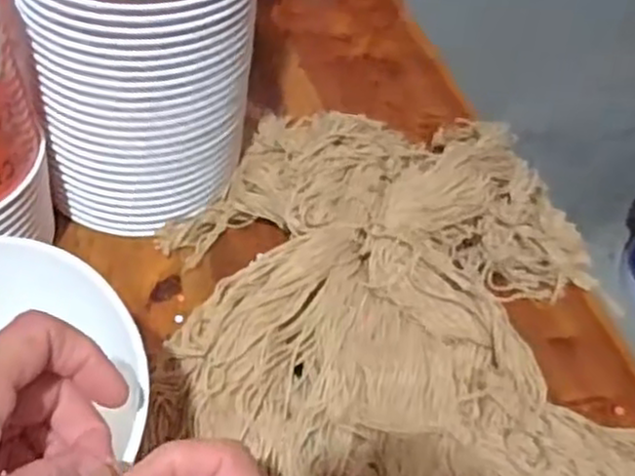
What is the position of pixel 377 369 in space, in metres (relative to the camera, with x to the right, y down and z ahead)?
(0.029, 0.071, 0.429)

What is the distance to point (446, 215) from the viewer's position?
509 mm

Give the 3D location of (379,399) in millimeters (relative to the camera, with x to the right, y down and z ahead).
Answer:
(30, 85, 419)

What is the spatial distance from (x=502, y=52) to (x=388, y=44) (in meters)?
0.550

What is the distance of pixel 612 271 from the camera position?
1.621 meters

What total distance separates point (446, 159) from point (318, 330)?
166mm

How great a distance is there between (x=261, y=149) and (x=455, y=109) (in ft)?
0.698

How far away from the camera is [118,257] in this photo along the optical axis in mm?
511

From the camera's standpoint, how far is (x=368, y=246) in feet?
1.579

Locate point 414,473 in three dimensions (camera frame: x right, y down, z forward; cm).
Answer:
(4.3, 11.3, 38.7)

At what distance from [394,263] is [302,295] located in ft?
0.202

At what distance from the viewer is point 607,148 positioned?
147.1cm

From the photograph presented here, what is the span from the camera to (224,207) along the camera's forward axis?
553mm

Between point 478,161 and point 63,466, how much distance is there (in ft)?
1.259

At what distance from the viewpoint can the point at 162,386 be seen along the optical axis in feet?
1.402

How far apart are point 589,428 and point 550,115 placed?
3.253ft

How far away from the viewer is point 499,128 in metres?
0.600

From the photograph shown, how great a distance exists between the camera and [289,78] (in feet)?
2.274
